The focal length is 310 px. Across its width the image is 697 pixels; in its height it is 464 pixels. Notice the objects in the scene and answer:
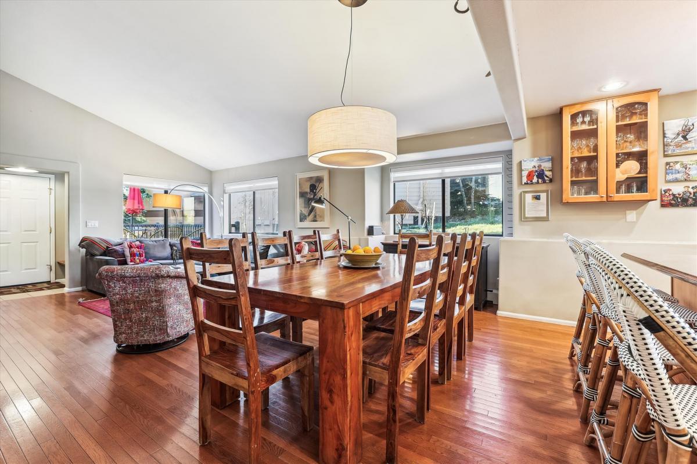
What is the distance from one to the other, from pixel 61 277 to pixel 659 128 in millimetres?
9287

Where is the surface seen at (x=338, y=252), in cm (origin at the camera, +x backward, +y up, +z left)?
(-302, -20, 9)

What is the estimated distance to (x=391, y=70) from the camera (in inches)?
127

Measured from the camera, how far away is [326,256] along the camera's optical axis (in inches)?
120

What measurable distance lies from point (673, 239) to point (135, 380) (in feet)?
15.5

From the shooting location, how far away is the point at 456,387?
2.02m

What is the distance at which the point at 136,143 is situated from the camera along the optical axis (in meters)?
6.16

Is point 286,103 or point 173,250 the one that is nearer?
point 286,103

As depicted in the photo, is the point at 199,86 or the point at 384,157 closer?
the point at 384,157

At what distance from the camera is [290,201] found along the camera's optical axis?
6113 mm

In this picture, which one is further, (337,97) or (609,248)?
(337,97)

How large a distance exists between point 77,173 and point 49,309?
2505mm

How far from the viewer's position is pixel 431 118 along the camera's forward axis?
3.92m

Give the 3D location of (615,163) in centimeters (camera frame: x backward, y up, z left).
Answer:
(-298, 66, -258)

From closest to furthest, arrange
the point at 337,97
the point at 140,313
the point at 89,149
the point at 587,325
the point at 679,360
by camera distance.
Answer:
the point at 679,360 → the point at 587,325 → the point at 140,313 → the point at 337,97 → the point at 89,149

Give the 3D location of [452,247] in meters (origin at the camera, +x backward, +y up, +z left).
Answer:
(-1.73, -0.09, -0.59)

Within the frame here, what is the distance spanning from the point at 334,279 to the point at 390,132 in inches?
39.7

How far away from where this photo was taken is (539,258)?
11.0ft

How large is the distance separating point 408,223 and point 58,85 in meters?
6.02

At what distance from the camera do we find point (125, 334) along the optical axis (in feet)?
8.57

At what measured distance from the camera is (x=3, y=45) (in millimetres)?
4172

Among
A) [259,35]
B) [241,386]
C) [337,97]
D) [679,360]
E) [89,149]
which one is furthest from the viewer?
[89,149]

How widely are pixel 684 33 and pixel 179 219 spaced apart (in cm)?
811
